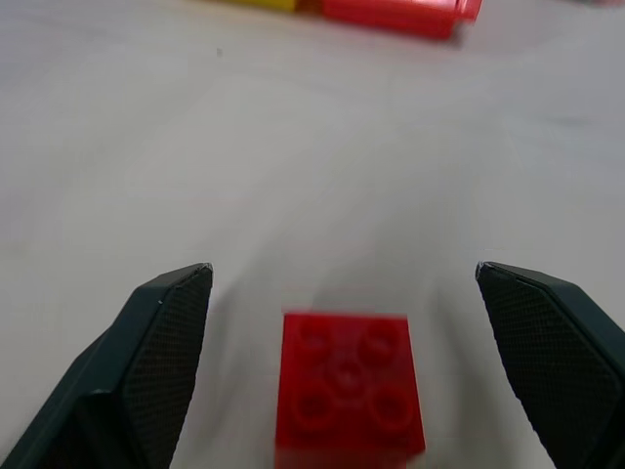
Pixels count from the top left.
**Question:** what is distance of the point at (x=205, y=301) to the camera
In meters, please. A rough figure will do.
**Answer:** Roughly 0.09 m.

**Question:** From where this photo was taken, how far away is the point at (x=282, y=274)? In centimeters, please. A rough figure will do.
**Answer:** Depth: 13 cm.

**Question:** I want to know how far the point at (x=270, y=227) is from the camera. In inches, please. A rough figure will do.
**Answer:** Roughly 6 in from the viewpoint.

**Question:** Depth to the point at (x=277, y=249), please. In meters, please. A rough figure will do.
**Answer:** 0.13 m.

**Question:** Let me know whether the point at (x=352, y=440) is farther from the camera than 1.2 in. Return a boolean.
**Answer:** true

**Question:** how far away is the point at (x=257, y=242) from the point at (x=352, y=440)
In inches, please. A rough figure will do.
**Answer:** About 3 in.

